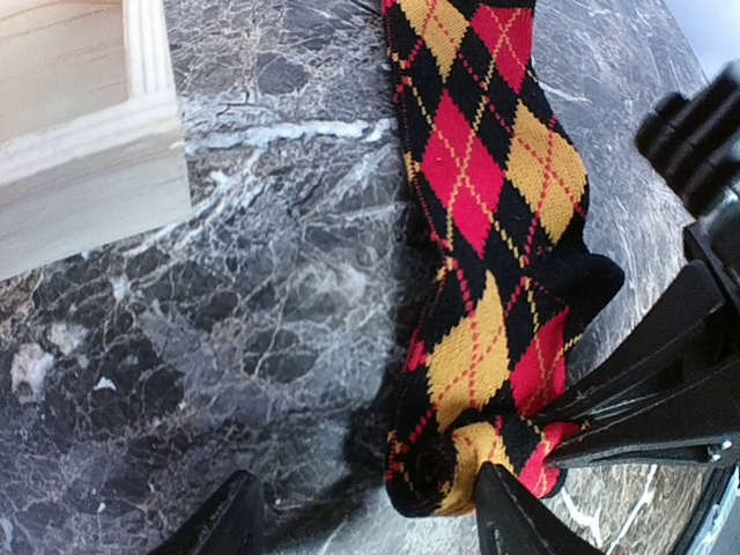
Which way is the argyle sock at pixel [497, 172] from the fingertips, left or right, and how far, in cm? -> Approximately 4.5 centimeters to the right.
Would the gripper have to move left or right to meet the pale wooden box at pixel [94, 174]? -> Confirmed: left.
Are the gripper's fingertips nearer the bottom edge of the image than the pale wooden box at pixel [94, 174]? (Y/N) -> Y.
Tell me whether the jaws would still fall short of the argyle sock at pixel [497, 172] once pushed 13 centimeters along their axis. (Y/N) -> N.
